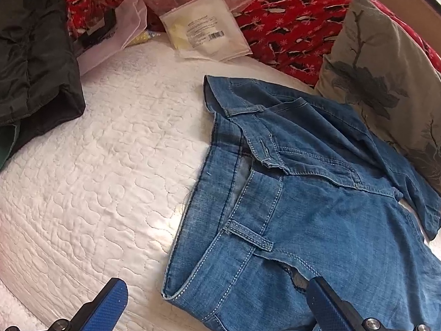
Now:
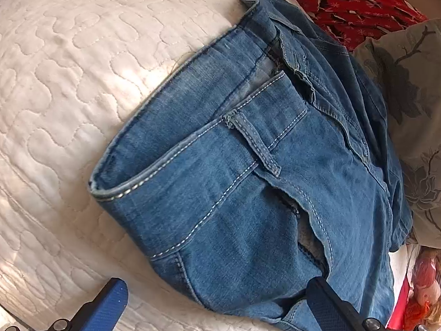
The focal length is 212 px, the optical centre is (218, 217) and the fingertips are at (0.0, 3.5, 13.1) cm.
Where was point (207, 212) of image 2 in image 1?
[226, 290]
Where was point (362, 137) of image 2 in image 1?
[349, 167]
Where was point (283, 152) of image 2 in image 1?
[273, 229]
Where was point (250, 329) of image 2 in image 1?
out of view
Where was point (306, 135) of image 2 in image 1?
[289, 205]
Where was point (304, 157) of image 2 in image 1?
[293, 223]
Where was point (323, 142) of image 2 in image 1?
[307, 201]
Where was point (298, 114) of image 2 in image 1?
[275, 196]
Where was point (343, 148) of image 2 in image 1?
[329, 193]
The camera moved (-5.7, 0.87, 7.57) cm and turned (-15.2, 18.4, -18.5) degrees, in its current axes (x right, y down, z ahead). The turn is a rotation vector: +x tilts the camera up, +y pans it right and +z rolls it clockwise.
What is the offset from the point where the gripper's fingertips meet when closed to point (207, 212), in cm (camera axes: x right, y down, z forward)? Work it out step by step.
Same point in image 1: (226, 290)
Lens distortion: small
Without the rotation = (226, 290) rotated by (15.2, -18.4, 18.5) degrees = (143, 221)
Shift in x = 143 - 207 = -64 px
Pixels from centre = 143 - 218 = -75 px
Depth = (focal length × move right - pixels from centre × move ahead) / shift = (212 × (-5.7) - (-75) × 7.57) / (-64) = (-1208.4 - (-567.75)) / (-64) = -640.65 / (-64) = 10.0 cm
Right of the camera = (x - centre x) × depth / focal length = (207 - 218) × 10.0 / 212 = -0.5 cm
Down from the camera = (y - centre y) × depth / focal length = (212 - 217) × 10.0 / 212 = -0.2 cm
From the fingertips = (right, down, depth) - fingertips = (-0.5, -0.2, 10.0) - (0.0, 3.5, 13.1) = (-0.5, -3.7, -3.1) cm
Between the fingers? no
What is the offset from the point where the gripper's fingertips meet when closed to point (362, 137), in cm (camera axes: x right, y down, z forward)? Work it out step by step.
Same point in image 1: (349, 167)
Lens distortion: too large to triangulate
Depth by eye ≈ 21.0 cm
Right of the camera ≈ 18.5 cm
Down from the camera ≈ -10.3 cm
From the fingertips = (right, down, depth) - fingertips = (18.5, -10.3, 21.0) - (0.0, 3.5, 13.1) = (18.5, -13.8, 7.9) cm
Between the fingers? no
